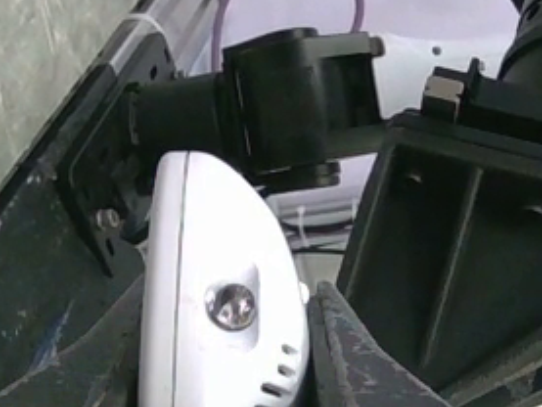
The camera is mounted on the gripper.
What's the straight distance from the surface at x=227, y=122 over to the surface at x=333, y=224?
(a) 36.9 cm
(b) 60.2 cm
(a) 36.9 cm

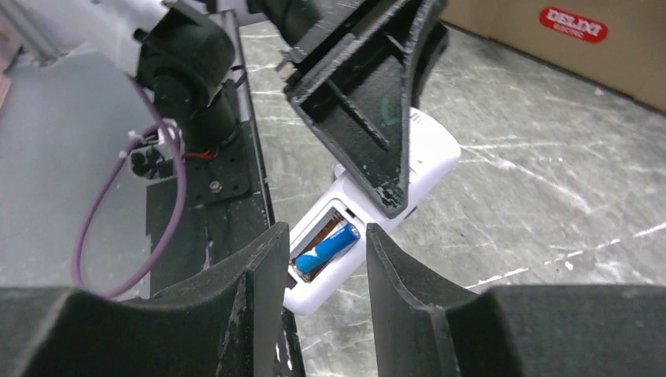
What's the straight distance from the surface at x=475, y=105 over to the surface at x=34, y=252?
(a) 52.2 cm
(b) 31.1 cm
(a) 52.2 cm

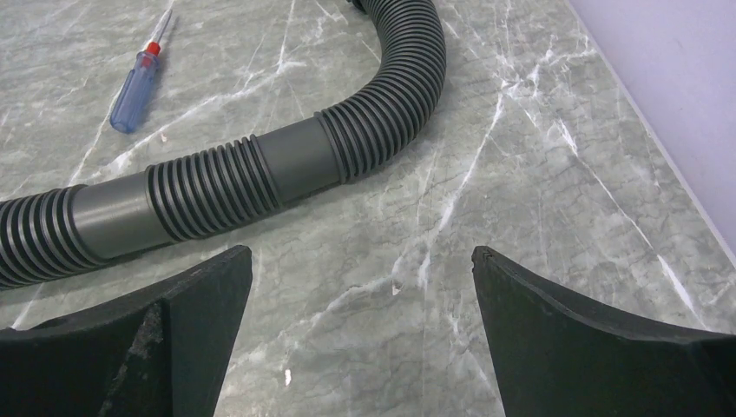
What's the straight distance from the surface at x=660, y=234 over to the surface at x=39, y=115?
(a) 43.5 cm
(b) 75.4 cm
(a) 43.5 cm

